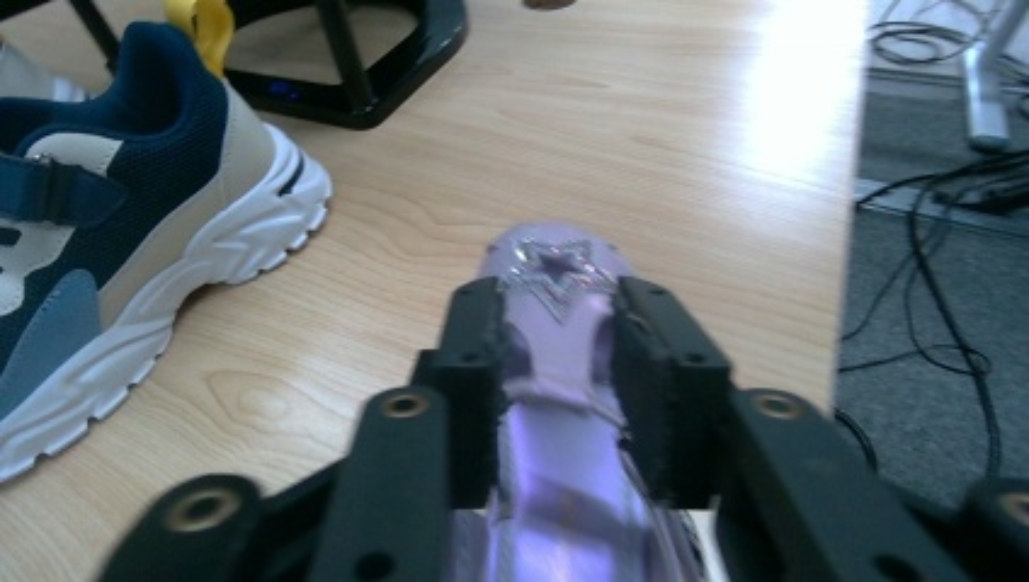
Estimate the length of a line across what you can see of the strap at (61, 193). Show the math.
Actual size ≈ 2.1 cm
Edge pixels: (58, 224), (64, 166)
Size in pixels = √((64 − 58)² + (224 − 166)²) = 58 px
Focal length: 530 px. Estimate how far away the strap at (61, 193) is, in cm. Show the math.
Distance = focal length × actual size ÷ size in pixels = 530 × 2.1 ÷ 58 = 19.2 cm
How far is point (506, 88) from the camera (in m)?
0.366
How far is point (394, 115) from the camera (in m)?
0.354
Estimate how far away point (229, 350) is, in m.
0.234
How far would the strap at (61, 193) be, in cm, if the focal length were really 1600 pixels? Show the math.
Distance = focal length × actual size ÷ size in pixels = 1600 × 2.1 ÷ 58 = 57.9 cm
